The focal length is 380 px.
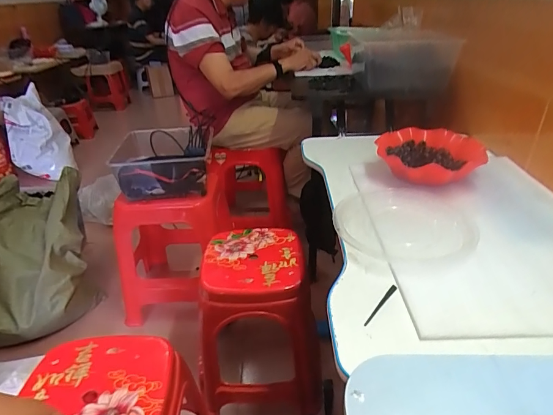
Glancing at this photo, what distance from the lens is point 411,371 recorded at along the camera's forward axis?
1.147 ft

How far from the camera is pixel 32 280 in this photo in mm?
1283

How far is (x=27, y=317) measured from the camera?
1241mm

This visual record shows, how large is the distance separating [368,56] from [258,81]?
15.77 inches

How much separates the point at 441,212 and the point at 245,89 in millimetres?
872

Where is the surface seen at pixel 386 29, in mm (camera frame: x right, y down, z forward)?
(360, -582, 1226)

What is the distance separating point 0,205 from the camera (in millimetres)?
1556

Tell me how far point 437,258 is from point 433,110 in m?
0.696

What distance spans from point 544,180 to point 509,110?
0.202 m

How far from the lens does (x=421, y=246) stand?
0.606m

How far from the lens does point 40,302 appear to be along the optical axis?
126.0 cm

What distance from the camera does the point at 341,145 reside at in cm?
101.7

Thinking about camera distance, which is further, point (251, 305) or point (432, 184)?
point (251, 305)

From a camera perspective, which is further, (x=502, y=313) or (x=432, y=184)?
(x=432, y=184)

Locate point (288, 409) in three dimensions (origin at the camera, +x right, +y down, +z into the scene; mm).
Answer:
(33, 554, 1032)

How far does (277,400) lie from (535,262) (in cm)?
73.2

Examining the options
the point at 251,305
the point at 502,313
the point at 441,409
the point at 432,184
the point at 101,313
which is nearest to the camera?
the point at 441,409

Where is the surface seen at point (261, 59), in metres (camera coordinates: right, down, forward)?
(-0.054, -0.537, 1.360)

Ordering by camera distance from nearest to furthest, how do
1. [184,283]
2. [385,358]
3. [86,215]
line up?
[385,358] < [184,283] < [86,215]

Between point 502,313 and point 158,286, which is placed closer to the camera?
point 502,313

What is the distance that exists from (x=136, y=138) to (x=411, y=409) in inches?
53.91

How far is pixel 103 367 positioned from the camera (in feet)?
2.329

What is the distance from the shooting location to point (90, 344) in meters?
0.748
